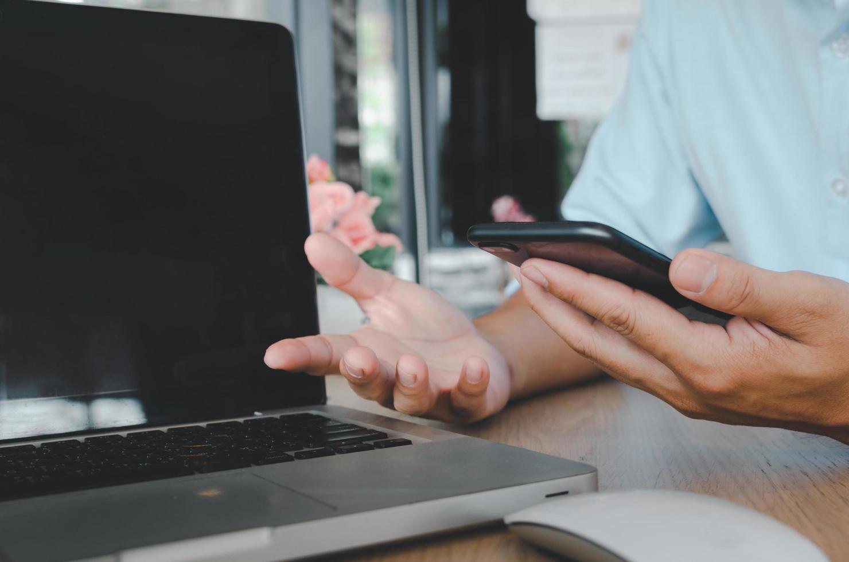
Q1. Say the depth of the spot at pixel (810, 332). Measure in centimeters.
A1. around 56.4cm

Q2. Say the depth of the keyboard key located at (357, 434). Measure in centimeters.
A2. around 58.6cm

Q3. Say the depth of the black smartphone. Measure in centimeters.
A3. around 53.8cm

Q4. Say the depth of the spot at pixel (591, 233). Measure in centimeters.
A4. around 50.6cm

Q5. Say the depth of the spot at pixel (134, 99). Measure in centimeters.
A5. around 65.6cm

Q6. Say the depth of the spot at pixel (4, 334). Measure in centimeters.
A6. around 60.9cm

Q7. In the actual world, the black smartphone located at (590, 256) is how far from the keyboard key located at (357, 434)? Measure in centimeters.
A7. around 15.5cm

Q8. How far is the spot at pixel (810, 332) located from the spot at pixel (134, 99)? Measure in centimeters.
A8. around 39.7cm

